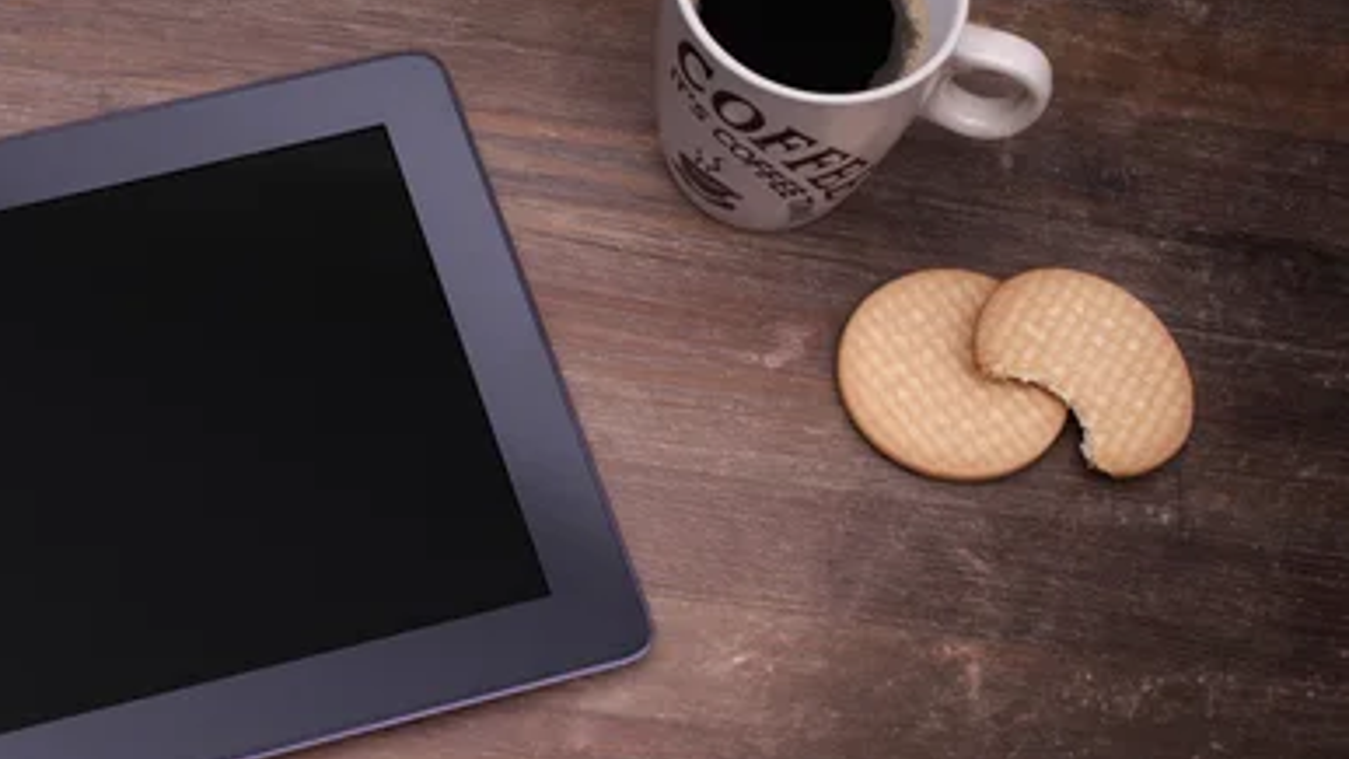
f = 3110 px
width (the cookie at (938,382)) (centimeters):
5.8
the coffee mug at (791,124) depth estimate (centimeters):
75.9
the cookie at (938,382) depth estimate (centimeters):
80.0
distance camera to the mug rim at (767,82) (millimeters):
749
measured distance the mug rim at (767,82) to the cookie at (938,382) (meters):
0.103
